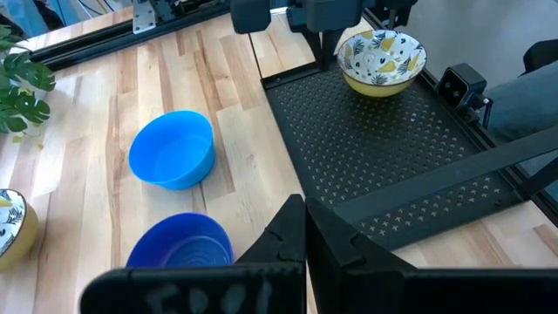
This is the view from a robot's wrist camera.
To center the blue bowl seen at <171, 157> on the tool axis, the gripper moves 177mm to the left and 86mm down.
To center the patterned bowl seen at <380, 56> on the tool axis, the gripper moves 143mm to the right and 57mm up.
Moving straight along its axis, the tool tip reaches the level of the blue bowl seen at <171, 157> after 302mm.
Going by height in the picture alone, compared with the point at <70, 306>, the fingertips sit higher.
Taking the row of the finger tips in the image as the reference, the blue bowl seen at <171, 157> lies above it.
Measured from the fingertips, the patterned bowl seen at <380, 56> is 403mm away.
